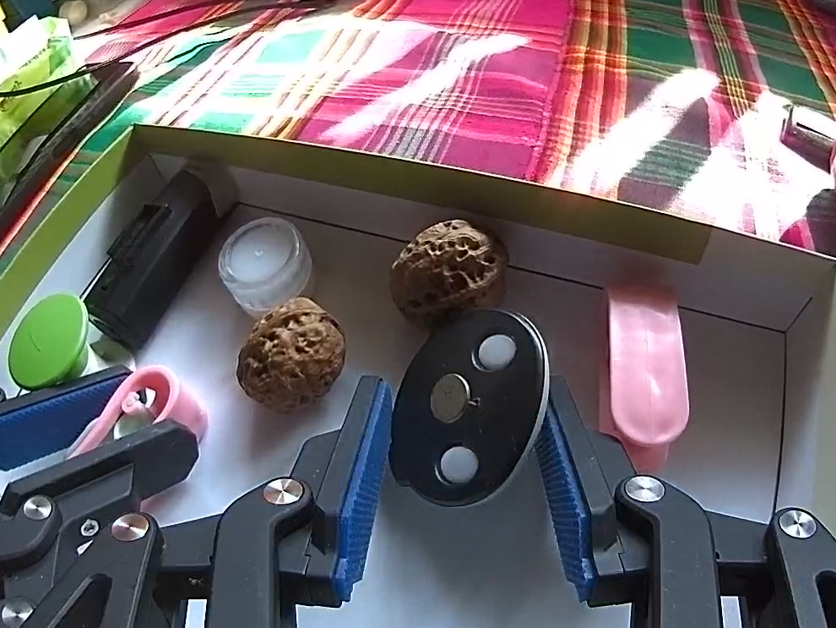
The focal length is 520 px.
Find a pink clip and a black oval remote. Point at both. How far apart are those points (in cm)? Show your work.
Pink clip: at (645, 397), depth ~ 10.2 cm
Black oval remote: at (471, 397), depth ~ 10.6 cm
Gap across the image ~ 3.7 cm
Depth gap = 10.6 - 10.2 = 0.4 cm
Distance = sqrt(gap across the image**2 + depth gap**2) = sqrt(3.7**2 + 0.4**2) = 3.7 cm
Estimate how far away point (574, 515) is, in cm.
7.6
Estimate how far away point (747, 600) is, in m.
0.062
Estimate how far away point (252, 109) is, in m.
0.222
